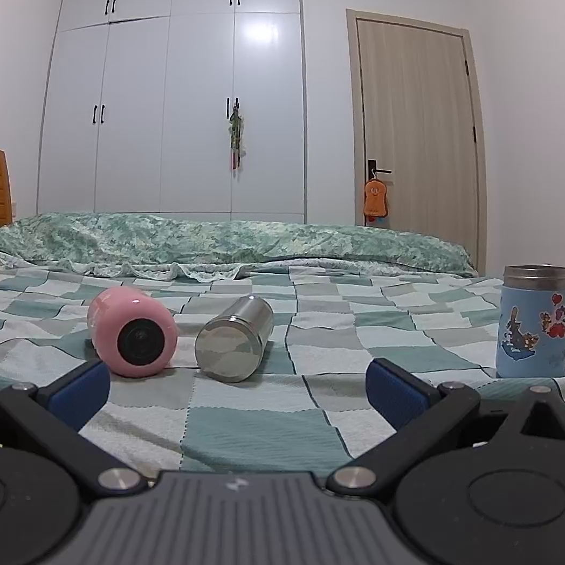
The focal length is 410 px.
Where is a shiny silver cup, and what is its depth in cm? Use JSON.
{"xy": [233, 341], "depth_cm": 36.8}
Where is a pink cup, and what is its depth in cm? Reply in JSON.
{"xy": [133, 331], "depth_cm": 35.5}
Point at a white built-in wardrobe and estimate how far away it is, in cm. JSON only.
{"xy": [158, 45], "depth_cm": 229.3}
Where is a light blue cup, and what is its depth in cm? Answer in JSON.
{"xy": [538, 295], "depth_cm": 29.1}
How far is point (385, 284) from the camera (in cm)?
95.5
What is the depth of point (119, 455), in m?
0.212
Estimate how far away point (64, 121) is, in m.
2.351
